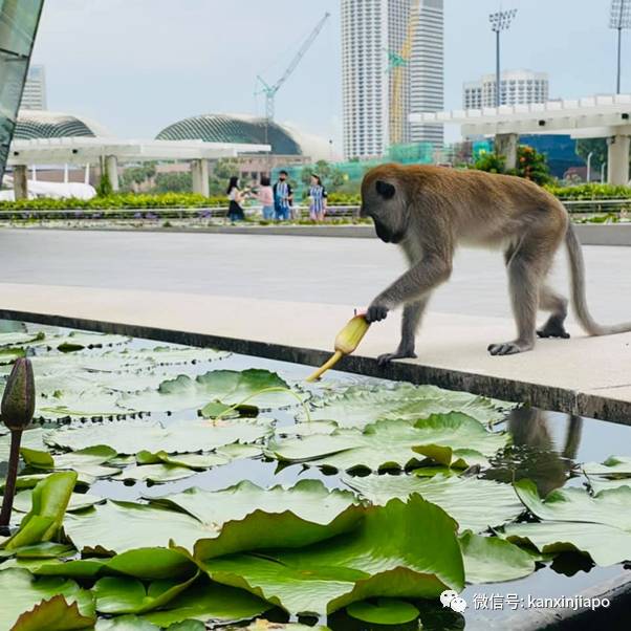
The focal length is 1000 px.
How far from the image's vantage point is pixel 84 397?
3604mm

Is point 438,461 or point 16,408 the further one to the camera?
point 438,461

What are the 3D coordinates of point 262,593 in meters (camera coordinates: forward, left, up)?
(1.62, 0.09, -0.45)

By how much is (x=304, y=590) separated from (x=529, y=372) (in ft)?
7.66

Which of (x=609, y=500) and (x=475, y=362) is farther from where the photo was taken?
(x=475, y=362)

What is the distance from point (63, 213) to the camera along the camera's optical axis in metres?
32.4

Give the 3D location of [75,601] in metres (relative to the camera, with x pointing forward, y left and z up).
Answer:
(1.61, 0.38, -0.46)

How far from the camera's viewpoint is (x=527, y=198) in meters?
4.71

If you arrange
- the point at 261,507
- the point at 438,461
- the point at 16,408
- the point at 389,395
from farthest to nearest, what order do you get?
the point at 389,395
the point at 438,461
the point at 261,507
the point at 16,408

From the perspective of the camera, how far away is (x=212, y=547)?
1.80 meters

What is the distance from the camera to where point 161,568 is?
1756 millimetres

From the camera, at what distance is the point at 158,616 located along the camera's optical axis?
1.62 meters

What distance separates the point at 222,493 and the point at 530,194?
291 cm

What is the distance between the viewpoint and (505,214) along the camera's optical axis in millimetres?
4633

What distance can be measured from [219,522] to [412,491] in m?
0.51

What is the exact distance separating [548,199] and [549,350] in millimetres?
755

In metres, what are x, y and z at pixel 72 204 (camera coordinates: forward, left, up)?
(34.25, 8.28, 3.77)

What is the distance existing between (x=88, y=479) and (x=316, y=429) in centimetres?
77

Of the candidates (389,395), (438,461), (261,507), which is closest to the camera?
(261,507)

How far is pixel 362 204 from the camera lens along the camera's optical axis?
14.3ft

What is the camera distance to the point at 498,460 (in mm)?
2738

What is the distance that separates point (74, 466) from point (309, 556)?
41.2 inches
